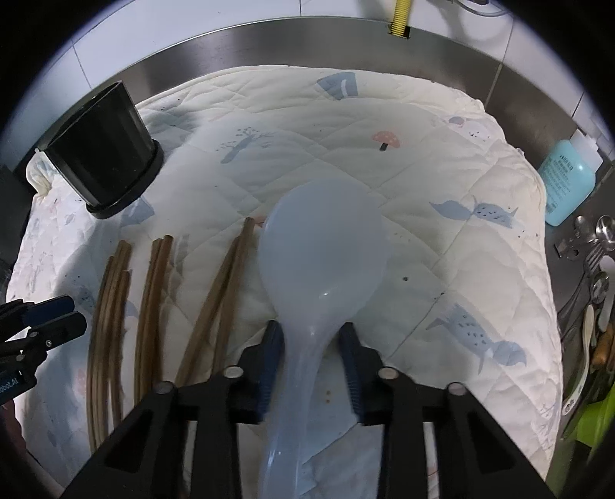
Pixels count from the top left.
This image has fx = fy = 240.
Can you see whether the point at 190,219 or the point at 299,85 is farther from the camera?

the point at 299,85

From the camera's point of view, is the point at 442,205 more than 35 cm away? Yes or no?

no

Can you tell how far the point at 208,331 is from the camera?

12.6 cm

Are the camera and the point at 363,127 separated by more than 35 cm? Yes or no?

no

Tell me if the point at 496,344 is farther away than the point at 153,190. Yes or no?

no

Compute the norm of the vector from the point at 299,85 to the point at 208,331.

26.6 cm

Estimate how far the point at 442,205 lies from the point at 190,219 in the physical scene.

19.7 cm

